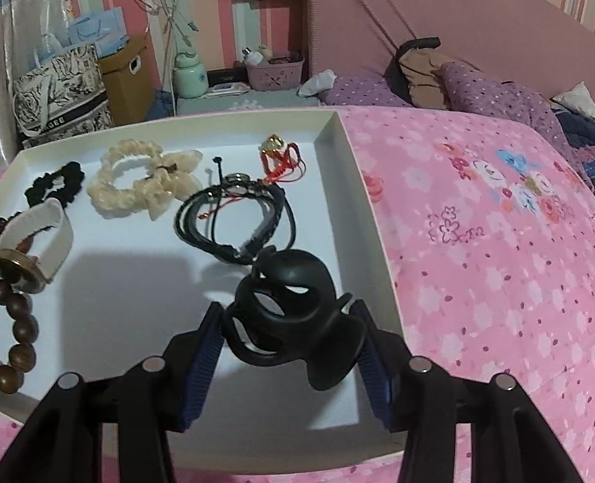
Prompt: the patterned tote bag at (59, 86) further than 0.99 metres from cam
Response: No.

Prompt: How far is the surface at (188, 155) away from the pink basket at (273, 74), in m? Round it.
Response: About 0.81 metres.

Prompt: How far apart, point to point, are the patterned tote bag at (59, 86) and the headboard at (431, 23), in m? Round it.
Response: About 1.14 metres.

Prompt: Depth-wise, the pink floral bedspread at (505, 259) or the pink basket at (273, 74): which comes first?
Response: The pink floral bedspread.

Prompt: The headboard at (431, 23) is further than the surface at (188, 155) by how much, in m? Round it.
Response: About 0.56 metres.

